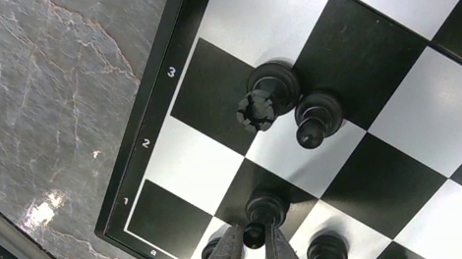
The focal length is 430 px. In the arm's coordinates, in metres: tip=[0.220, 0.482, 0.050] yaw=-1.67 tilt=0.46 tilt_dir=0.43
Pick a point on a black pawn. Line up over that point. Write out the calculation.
Black pawn: pixel (265, 209)
Spot straight below the gripper: (262, 216)
Gap right in the image ≈ 0.002 m
Gap up in the image ≈ 0.003 m
Image right, in the arm's axes = (cos(yaw), sin(yaw)) = (cos(-1.67), sin(-1.67)) = (-0.099, -0.995)
Image up, in the arm's axes = (-sin(yaw), cos(yaw)) = (0.995, -0.099)
Move = gap right · image right + gap up · image up = 0.002 · (-0.099, -0.995) + 0.003 · (0.995, -0.099) = (0.003, -0.002) m
Target = tip + move = (0.220, 0.482) + (0.003, -0.002) = (0.223, 0.480) m
Distance to move = √(0.003² + (-0.002)²) = 0.004 m
Lined up to begin with (within 0.02 m)? 0.004 < 0.02, so yes
